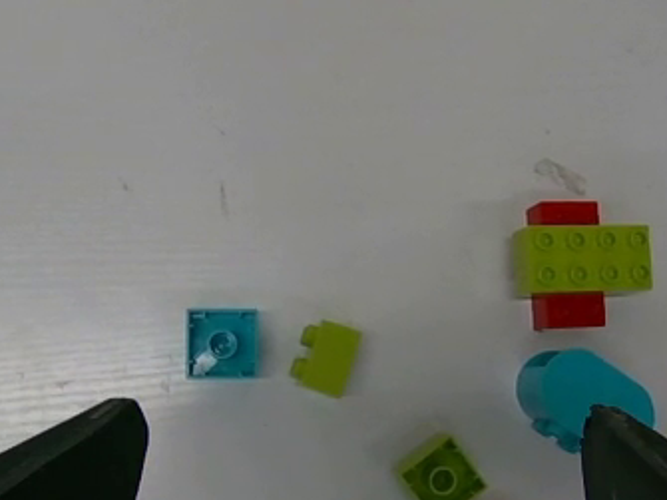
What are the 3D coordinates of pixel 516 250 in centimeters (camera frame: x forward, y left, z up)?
(37.9, -8.9, 0.0)

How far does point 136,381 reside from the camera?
0.364m

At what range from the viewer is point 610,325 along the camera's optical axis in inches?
15.76

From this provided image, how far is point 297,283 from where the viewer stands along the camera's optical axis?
382 mm

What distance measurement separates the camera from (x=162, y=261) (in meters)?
0.376

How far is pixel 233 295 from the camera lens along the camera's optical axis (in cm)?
37.7

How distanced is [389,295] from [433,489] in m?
0.096

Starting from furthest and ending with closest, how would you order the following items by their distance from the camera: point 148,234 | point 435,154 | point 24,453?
point 435,154 > point 148,234 > point 24,453

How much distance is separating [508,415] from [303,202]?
148 mm

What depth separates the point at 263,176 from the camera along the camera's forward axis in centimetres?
38.9

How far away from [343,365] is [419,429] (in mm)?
60

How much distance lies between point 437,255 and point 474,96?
0.284ft

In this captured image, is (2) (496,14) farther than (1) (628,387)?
Yes

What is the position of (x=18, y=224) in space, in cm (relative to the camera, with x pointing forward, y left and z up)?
(37.0, 14.4, 1.1)

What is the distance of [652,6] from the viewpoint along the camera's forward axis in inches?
17.13

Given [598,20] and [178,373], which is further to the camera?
[598,20]

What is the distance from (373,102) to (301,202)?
6.4 cm

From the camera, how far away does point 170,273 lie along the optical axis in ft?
1.231

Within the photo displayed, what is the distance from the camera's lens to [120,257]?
0.374 metres

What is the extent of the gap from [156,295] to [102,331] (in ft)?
0.096

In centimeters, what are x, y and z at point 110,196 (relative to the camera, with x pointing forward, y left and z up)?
(37.8, 10.4, 2.4)

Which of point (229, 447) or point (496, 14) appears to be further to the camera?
point (496, 14)

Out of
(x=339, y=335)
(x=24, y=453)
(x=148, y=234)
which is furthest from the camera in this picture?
(x=148, y=234)
